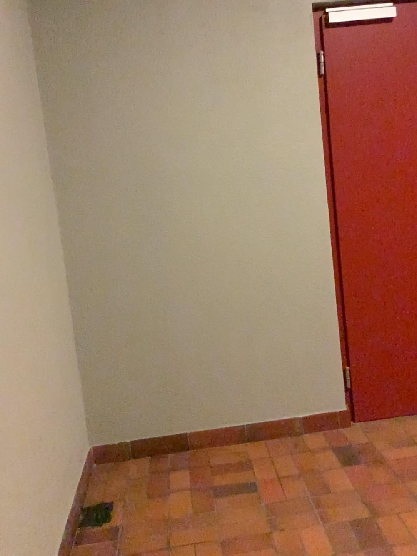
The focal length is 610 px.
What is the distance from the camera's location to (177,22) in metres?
2.90

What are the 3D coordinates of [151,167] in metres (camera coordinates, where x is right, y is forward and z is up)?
(-0.28, 3.01, 0.55)

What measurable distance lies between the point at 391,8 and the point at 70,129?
1.70m

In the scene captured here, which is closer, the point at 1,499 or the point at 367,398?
the point at 1,499

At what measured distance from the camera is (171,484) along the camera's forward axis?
9.52 feet

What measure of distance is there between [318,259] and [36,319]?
4.84 ft

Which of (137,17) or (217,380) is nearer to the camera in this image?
(137,17)

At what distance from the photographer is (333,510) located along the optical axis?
2545mm

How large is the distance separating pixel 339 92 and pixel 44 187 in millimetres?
1524

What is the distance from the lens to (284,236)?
3.12 meters

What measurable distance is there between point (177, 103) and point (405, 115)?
1.17 meters

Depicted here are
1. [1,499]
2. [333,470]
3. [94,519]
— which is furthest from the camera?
[333,470]

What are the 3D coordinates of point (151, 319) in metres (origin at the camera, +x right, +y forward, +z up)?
(-0.29, 3.16, -0.21)

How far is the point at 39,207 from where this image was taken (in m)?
2.63

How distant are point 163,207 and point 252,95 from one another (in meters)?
0.71

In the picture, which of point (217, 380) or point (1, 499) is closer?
point (1, 499)

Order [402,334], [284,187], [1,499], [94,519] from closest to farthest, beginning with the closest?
1. [1,499]
2. [94,519]
3. [284,187]
4. [402,334]

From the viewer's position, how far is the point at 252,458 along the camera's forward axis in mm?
3066

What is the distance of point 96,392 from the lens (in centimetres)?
320

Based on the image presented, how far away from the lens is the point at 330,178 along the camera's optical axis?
311 centimetres

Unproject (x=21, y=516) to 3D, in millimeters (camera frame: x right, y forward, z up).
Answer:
(-575, 1970, -733)

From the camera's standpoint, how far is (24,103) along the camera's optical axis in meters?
2.54

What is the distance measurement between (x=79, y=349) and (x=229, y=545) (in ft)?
4.02
